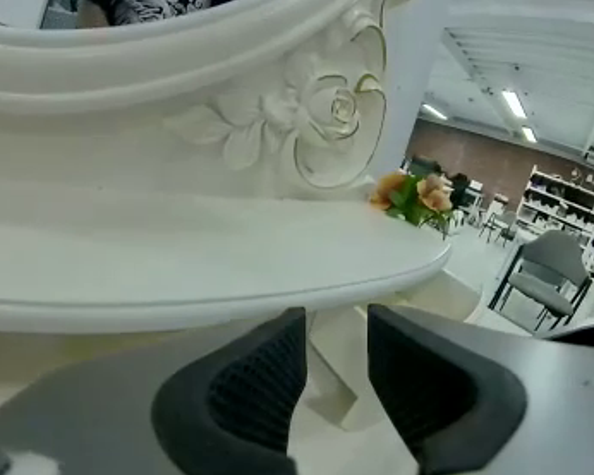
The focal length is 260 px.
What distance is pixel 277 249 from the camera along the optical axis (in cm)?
16.6

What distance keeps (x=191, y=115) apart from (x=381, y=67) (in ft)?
0.646

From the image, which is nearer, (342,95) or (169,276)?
(169,276)

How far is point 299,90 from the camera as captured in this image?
195 millimetres

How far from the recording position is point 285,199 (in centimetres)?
25.2

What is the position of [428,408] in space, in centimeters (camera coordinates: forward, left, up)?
(7.1, -3.9, -5.7)

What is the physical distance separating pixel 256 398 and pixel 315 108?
0.205 meters

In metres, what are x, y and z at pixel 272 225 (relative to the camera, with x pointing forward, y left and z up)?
(0.196, 0.019, 0.009)

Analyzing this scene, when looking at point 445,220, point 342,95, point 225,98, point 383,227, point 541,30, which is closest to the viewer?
point 225,98

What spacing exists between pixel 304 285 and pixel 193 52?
15.6 centimetres

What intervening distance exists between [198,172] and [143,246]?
3.35 inches

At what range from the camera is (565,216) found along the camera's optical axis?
3.541 m

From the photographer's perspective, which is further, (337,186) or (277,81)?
(337,186)

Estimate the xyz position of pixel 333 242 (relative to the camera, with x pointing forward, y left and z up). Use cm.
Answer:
(19.5, -2.8, -0.4)

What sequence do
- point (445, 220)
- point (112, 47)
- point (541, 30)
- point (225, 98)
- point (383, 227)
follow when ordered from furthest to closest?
point (541, 30) → point (445, 220) → point (383, 227) → point (225, 98) → point (112, 47)

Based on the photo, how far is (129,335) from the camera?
104mm

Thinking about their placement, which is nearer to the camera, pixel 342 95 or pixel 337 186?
pixel 342 95

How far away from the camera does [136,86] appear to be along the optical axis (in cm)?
13.1

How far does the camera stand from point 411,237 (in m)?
0.245

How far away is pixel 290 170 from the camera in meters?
0.235

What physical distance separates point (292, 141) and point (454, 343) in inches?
7.66

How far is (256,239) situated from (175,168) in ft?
0.275

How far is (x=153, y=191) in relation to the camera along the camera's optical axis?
18.4cm
